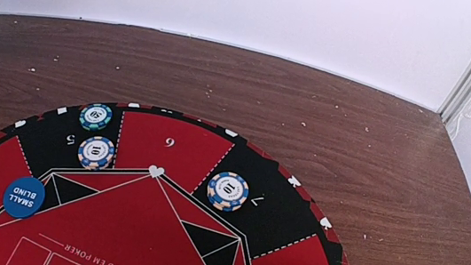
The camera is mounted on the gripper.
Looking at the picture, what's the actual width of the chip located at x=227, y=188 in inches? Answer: 1.6 in
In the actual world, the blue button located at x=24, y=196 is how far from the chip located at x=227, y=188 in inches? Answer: 8.2 in
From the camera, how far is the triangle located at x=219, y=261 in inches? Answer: 10.2 in
